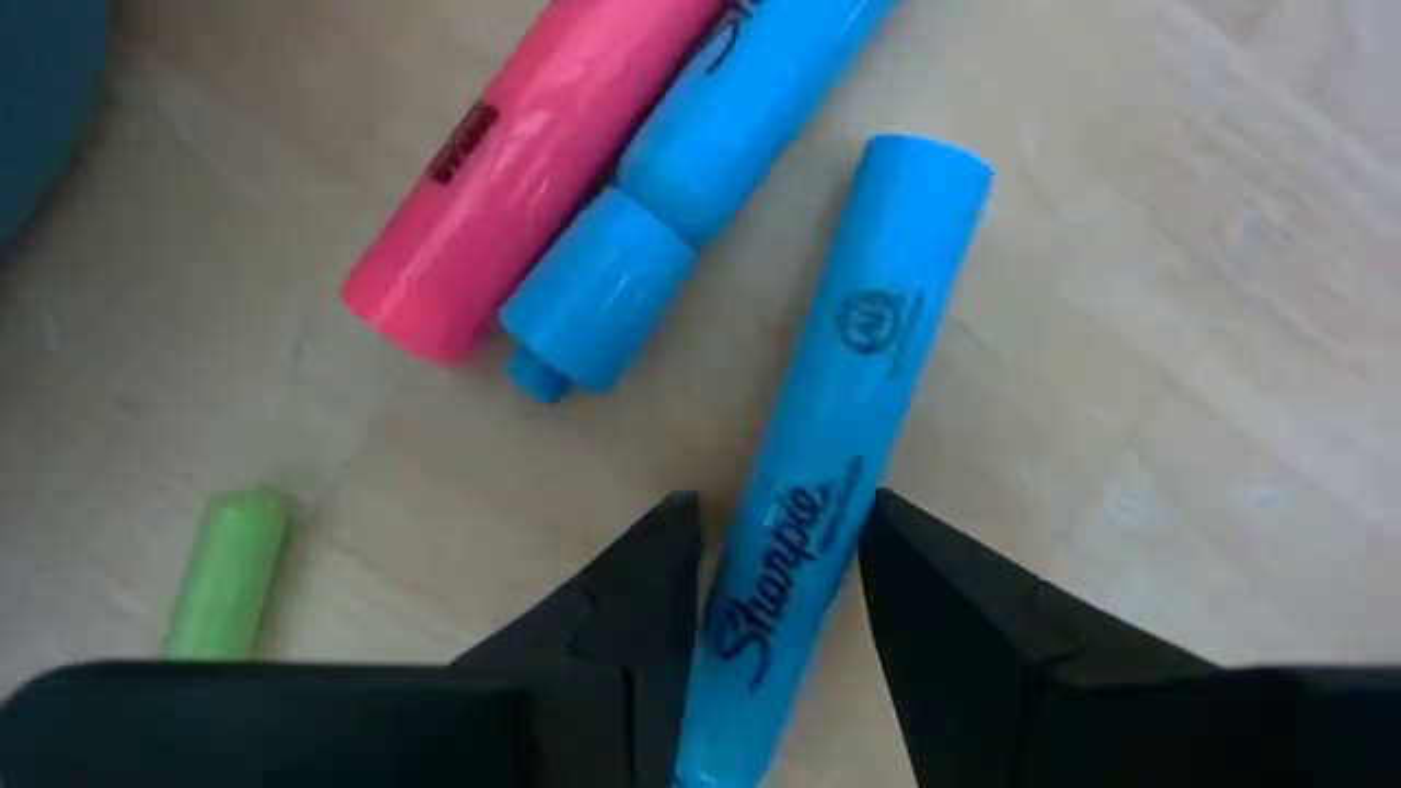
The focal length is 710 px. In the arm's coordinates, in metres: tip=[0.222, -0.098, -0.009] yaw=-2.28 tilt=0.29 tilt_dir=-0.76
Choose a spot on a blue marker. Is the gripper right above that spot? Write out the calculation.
Blue marker: pixel (843, 416)
Spot straight below the gripper: (772, 520)
Offset right in the image ≈ 0.007 m
Offset up in the image ≈ 0.018 m
Image right, in the arm's axes = (cos(yaw), sin(yaw)) = (cos(-2.28), sin(-2.28)) = (-0.651, -0.759)
Image up, in the arm's axes = (-sin(yaw), cos(yaw)) = (0.759, -0.651)
Move = offset right × image right + offset up × image up = 0.007 × (-0.651, -0.759) + 0.018 × (0.759, -0.651) = (0.009, -0.017) m
New position = tip + move = (0.222, -0.098) + (0.009, -0.017) = (0.231, -0.115) m
Distance to move = √(0.009² + (-0.017)²) = 0.019 m
Lined up (within 0.02 m)? 0.019 < 0.02, so yes
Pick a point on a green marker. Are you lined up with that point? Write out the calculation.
Green marker: pixel (226, 574)
Spot straight below the gripper: (772, 520)
Offset right in the image ≈ -0.080 m
Offset up in the image ≈ -0.007 m
Image right, in the arm's axes = (cos(yaw), sin(yaw)) = (cos(-2.28), sin(-2.28)) = (-0.651, -0.759)
Image up, in the arm's axes = (-sin(yaw), cos(yaw)) = (0.759, -0.651)
Move = offset right × image right + offset up × image up = -0.080 × (-0.651, -0.759) + (-0.007) × (0.759, -0.651) = (0.047, 0.065) m
New position = tip + move = (0.222, -0.098) + (0.047, 0.065) = (0.269, -0.033) m
Distance to move = √(0.047² + 0.065²) = 0.080 m
Lined up (within 0.02 m)? 0.080 ≥ 0.02, so no
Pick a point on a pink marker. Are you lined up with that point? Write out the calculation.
Pink marker: pixel (537, 163)
Spot straight below the gripper: (772, 520)
Offset right in the image ≈ -0.032 m
Offset up in the image ≈ 0.050 m
Image right, in the arm's axes = (cos(yaw), sin(yaw)) = (cos(-2.28), sin(-2.28)) = (-0.651, -0.759)
Image up, in the arm's axes = (-sin(yaw), cos(yaw)) = (0.759, -0.651)
Move = offset right × image right + offset up × image up = -0.032 × (-0.651, -0.759) + 0.050 × (0.759, -0.651) = (0.059, -0.008) m
New position = tip + move = (0.222, -0.098) + (0.059, -0.008) = (0.281, -0.106) m
Distance to move = √(0.059² + (-0.008)²) = 0.060 m
Lined up (within 0.02 m)? 0.060 ≥ 0.02, so no
